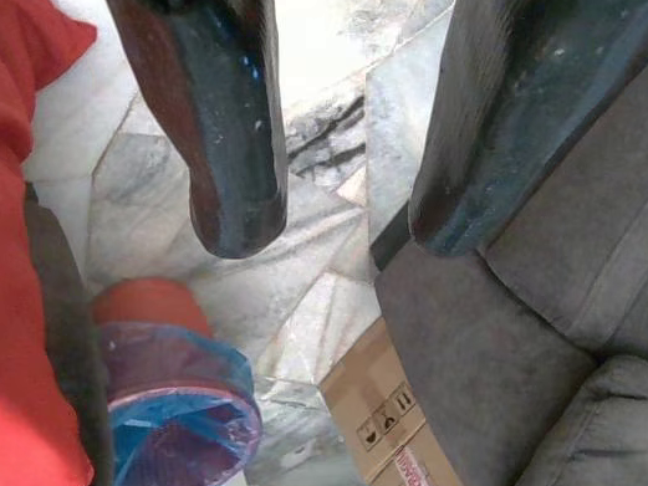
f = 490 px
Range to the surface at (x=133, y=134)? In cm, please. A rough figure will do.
65cm

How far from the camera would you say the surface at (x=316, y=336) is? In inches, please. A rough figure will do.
40in

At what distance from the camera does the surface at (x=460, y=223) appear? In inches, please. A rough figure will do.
3in

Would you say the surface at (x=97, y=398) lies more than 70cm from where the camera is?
no

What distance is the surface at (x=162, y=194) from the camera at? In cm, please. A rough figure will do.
72cm

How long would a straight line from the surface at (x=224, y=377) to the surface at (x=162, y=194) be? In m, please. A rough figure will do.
0.28m

